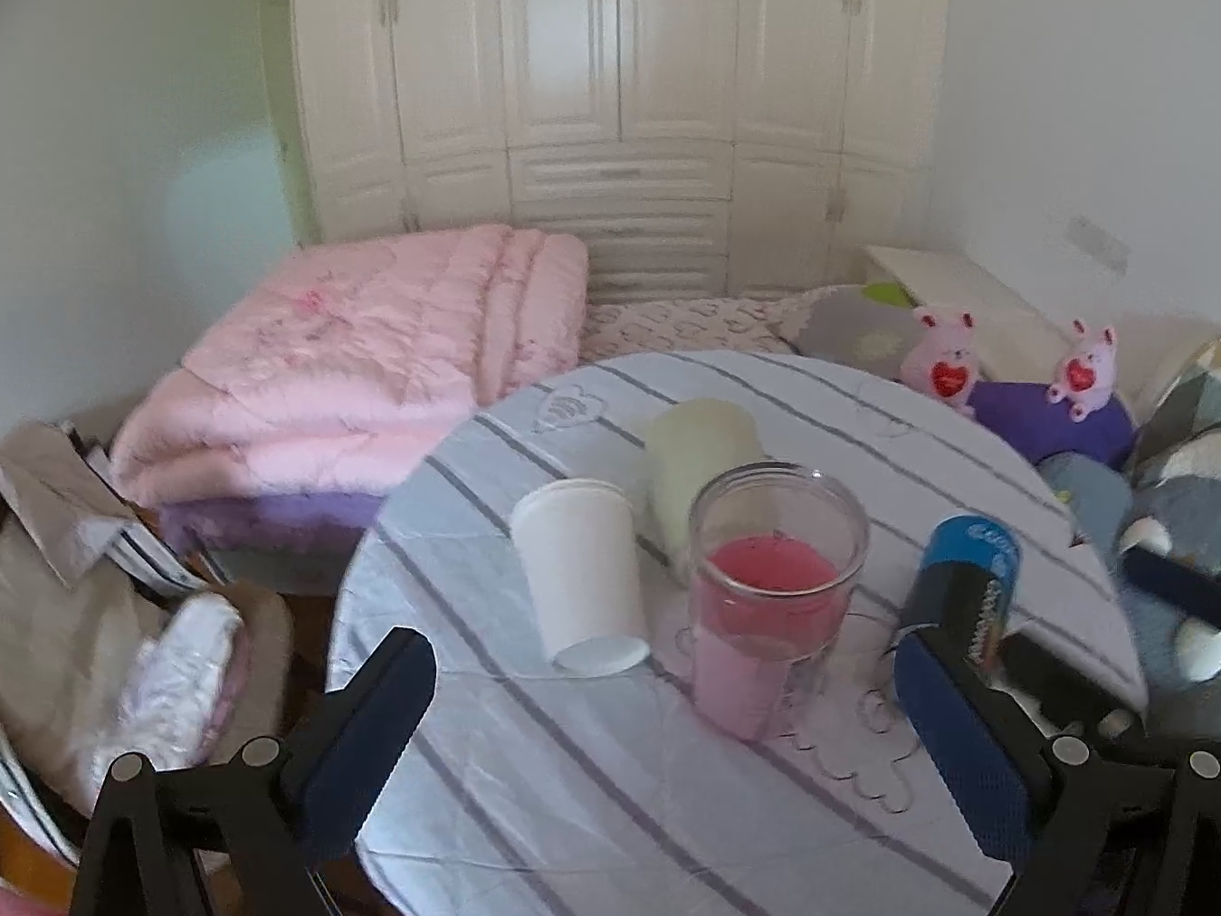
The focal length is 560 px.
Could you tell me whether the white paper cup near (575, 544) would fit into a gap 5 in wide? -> yes
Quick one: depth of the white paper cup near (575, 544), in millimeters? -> I'd estimate 289 mm.
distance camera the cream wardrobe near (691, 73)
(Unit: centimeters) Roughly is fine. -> Looks like 153 cm.
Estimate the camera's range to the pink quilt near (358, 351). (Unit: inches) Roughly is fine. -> That's 35 in.
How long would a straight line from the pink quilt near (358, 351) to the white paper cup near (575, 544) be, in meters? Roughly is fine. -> Roughly 0.82 m in a straight line.
